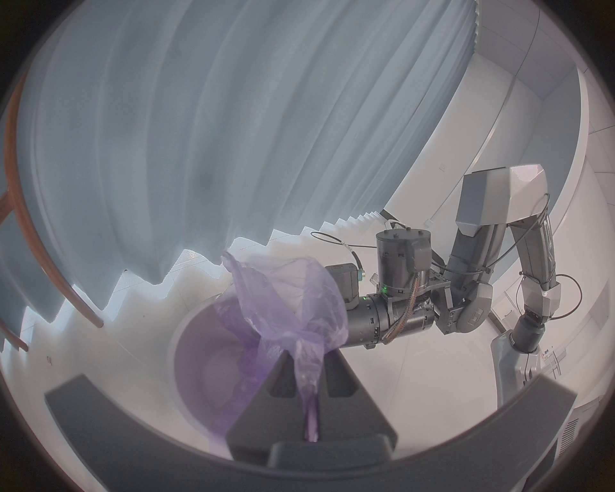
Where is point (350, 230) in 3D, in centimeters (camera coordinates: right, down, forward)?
(33.8, -13.0, 126.9)

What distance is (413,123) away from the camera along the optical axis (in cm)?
85.2

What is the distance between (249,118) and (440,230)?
7.454 feet

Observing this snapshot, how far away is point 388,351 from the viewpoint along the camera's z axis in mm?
569

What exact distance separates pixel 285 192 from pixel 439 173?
1.997m

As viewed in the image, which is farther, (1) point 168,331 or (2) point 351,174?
(2) point 351,174

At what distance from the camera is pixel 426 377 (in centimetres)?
51.4

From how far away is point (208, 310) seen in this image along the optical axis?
0.218 m

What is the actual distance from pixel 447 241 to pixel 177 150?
97.40 inches

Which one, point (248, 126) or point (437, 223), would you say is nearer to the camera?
point (248, 126)

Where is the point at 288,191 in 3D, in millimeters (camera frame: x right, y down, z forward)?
(-64, -189, 550)

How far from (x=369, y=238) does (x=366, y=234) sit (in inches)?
2.05

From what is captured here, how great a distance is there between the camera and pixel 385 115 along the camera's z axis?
59.7cm

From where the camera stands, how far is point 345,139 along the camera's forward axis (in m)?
0.569

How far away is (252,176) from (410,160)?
1772mm

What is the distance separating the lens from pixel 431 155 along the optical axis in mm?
1484

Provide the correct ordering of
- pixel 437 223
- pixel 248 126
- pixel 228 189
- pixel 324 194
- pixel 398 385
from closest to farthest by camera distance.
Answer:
pixel 248 126 < pixel 228 189 < pixel 398 385 < pixel 324 194 < pixel 437 223

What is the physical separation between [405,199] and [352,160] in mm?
1509

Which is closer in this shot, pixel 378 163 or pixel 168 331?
pixel 168 331

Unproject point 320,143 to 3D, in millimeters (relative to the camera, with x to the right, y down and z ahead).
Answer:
(44, -351, 511)

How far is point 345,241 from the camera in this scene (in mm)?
1096

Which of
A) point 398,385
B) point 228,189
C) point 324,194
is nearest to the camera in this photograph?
point 228,189

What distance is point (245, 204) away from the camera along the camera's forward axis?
52.5cm
